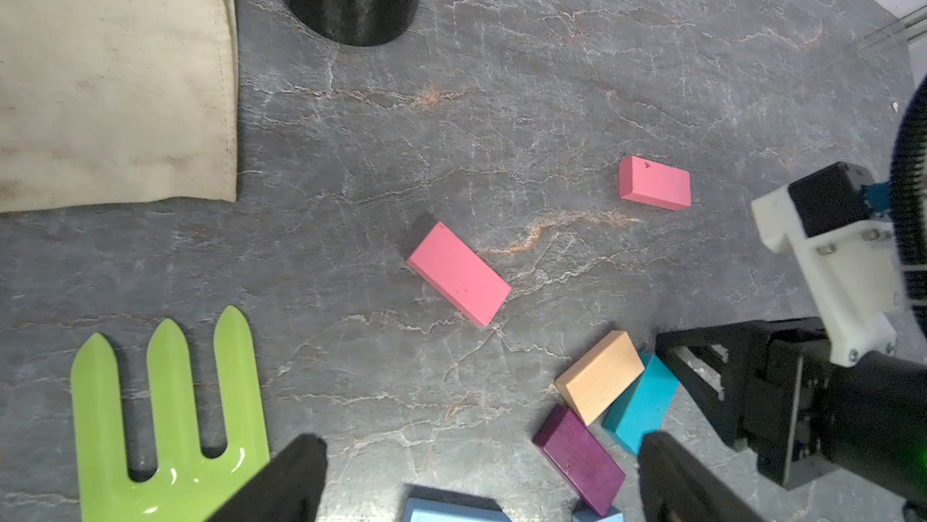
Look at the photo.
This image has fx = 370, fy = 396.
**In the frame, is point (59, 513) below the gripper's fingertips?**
Yes.

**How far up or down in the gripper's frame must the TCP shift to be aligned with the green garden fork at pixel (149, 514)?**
In the gripper's own frame, the vertical correction needed to align with the green garden fork at pixel (149, 514) is 82 millimeters down.

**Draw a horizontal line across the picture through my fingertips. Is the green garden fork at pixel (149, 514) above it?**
No.

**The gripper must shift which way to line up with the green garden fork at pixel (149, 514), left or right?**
Relative to the gripper, the green garden fork at pixel (149, 514) is on the left.

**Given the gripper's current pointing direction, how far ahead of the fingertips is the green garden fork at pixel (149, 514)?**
To be level with the green garden fork at pixel (149, 514), the gripper must still advance 31 millimeters.

